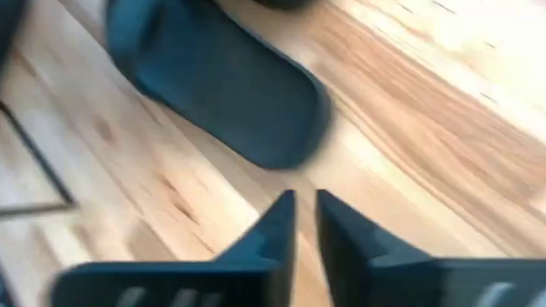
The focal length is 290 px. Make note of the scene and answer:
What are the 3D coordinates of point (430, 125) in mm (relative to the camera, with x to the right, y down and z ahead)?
(108, -19, 192)

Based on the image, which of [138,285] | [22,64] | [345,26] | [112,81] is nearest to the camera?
[138,285]

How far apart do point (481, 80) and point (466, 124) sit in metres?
0.030

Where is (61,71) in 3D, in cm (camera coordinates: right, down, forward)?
(-25.4, -9.9, 34.6)

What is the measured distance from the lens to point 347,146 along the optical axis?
213 mm

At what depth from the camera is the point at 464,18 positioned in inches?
7.33

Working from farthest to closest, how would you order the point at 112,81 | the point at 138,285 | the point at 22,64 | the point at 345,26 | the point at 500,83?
the point at 22,64 → the point at 112,81 → the point at 345,26 → the point at 500,83 → the point at 138,285

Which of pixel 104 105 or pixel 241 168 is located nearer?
pixel 241 168

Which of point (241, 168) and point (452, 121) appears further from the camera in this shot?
point (241, 168)

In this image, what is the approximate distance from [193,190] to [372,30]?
20.1 centimetres

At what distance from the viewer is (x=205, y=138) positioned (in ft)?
0.859

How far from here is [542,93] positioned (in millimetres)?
169

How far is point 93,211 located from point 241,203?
184 mm

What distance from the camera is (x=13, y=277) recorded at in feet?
1.191

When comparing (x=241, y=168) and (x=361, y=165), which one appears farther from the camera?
(x=241, y=168)

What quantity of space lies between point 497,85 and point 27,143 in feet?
1.612

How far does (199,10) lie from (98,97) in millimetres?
156

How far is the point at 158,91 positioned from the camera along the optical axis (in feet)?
0.906

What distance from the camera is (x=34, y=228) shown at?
1.156 feet

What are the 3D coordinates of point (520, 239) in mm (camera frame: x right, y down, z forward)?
(152, 53, 170)

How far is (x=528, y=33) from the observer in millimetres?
172

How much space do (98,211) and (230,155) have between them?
0.175 metres

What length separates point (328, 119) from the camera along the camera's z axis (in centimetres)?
21.9
